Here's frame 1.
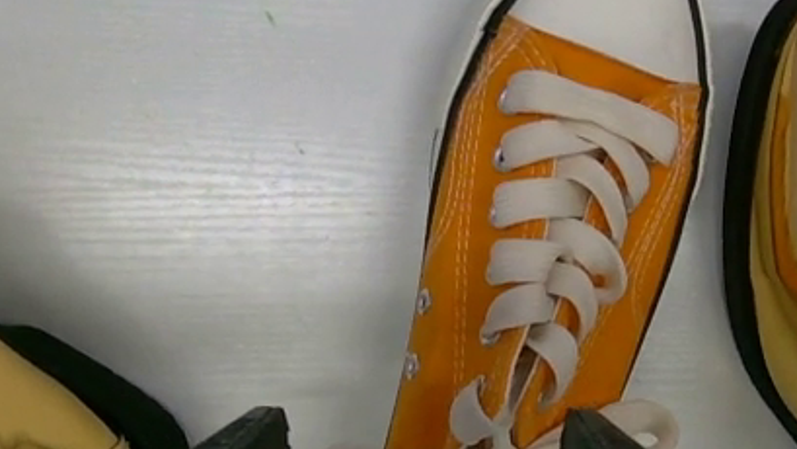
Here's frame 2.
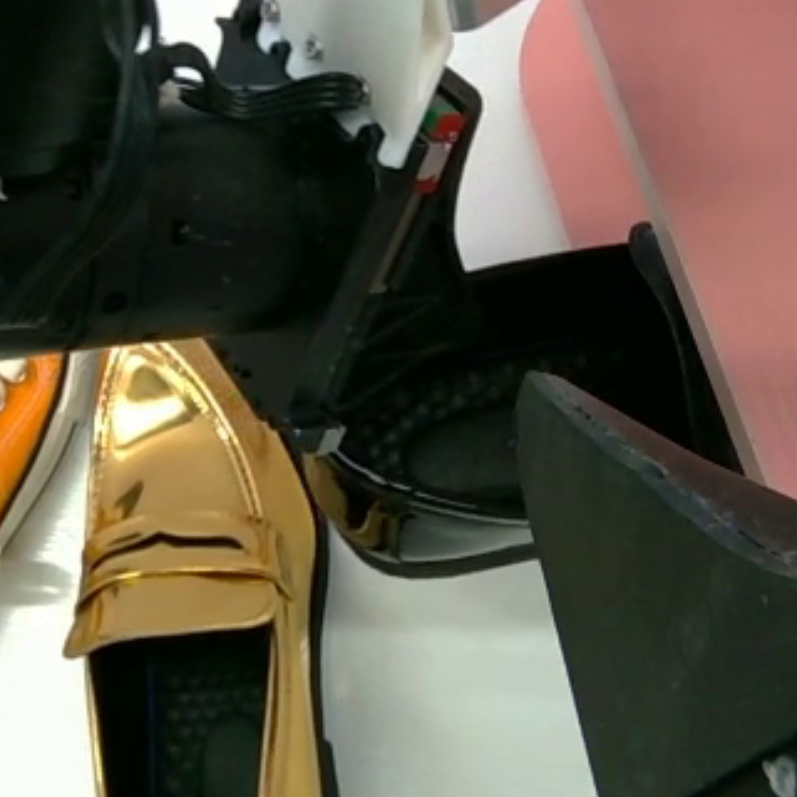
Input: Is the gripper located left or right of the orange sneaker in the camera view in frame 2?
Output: Right
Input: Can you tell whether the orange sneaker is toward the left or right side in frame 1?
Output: Right
